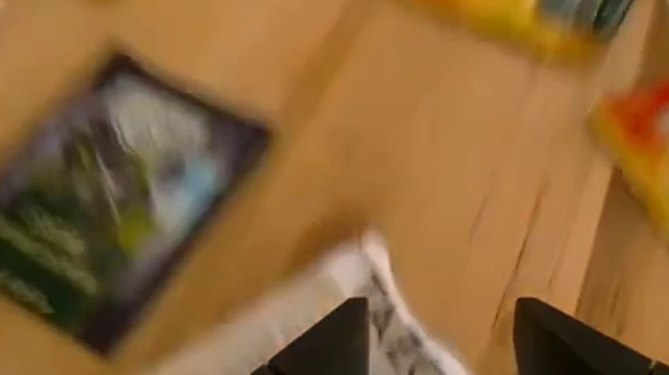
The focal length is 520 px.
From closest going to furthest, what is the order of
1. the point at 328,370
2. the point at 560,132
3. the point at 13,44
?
the point at 328,370 < the point at 560,132 < the point at 13,44

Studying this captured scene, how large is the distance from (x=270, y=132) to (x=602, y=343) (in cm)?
10.4

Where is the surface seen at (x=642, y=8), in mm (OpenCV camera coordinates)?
(97, -57, 158)

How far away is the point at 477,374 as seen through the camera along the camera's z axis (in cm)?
11.3

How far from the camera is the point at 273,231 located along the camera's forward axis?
137mm

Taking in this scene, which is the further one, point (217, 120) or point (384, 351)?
point (217, 120)

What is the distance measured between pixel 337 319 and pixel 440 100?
8.2 centimetres

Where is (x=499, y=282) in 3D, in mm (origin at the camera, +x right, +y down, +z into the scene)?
(41, 23, 123)

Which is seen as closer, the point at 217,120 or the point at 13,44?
the point at 217,120

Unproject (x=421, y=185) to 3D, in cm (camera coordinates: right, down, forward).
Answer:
(2.3, -0.1, 13.8)

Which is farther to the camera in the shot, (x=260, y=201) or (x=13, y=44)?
(x=13, y=44)

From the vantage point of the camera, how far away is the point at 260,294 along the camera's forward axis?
0.424ft

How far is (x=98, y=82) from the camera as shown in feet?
0.55

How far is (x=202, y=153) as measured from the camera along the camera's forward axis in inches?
5.93

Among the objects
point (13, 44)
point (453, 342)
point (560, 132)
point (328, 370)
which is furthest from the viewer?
point (13, 44)

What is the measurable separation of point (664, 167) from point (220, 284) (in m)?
0.12

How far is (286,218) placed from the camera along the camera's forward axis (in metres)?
0.14

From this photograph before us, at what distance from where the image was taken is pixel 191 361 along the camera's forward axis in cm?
12.2

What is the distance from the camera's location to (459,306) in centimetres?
12.1

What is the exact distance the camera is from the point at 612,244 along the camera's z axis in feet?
0.41

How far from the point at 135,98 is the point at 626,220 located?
14.1 cm

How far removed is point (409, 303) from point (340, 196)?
0.03 meters

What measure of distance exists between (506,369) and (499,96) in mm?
77
